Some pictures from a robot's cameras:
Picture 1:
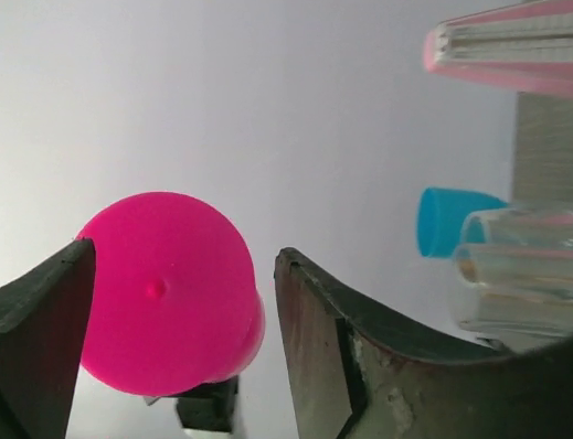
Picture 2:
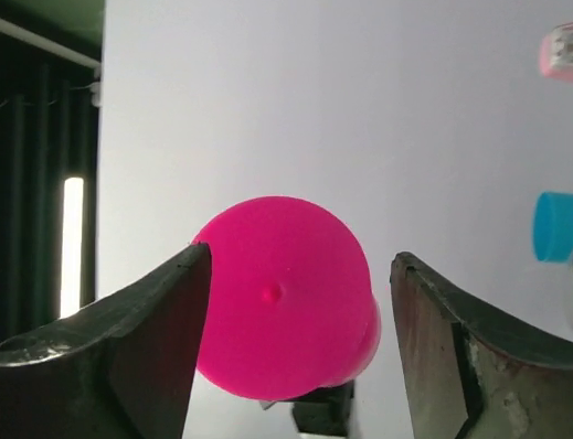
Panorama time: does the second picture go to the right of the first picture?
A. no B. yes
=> A.
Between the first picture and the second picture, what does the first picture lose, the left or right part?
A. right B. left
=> B.
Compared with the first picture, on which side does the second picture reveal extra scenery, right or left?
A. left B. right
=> A.
